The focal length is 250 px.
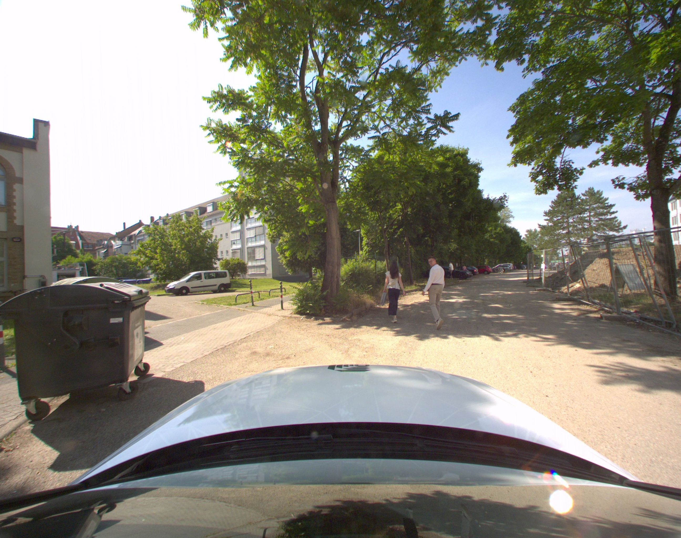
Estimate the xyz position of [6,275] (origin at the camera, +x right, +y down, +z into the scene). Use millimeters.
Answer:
(-15202, 337, 11427)

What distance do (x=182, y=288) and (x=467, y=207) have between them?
22.3m

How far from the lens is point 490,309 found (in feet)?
27.2

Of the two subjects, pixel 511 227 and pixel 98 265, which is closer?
pixel 98 265

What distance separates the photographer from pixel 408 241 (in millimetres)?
19069

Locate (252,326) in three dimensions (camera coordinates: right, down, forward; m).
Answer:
(-2.57, 1.60, 7.05)

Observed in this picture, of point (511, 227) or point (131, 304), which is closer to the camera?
point (131, 304)

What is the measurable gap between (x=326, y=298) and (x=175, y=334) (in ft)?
13.6

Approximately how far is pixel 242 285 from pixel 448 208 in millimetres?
22448

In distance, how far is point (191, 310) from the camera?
10.2 m

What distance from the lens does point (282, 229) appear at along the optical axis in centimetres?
875

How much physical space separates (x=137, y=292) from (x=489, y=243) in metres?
57.2

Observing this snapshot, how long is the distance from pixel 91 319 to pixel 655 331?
9357 mm

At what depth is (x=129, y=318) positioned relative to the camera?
3106mm

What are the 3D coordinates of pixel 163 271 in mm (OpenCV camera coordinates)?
(-19246, 381, 26891)

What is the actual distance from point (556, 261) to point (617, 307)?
174 inches

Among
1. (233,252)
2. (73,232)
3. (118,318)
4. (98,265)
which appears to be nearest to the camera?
(118,318)

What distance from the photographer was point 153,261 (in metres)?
26.8

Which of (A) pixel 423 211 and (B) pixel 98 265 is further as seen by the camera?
(B) pixel 98 265

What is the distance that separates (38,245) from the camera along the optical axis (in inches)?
463

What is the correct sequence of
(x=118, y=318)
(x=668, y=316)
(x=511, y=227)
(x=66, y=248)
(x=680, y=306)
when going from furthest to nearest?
(x=511, y=227) → (x=66, y=248) → (x=680, y=306) → (x=668, y=316) → (x=118, y=318)

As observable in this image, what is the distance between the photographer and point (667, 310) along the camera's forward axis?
5.81 m

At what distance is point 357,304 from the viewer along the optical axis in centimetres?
876
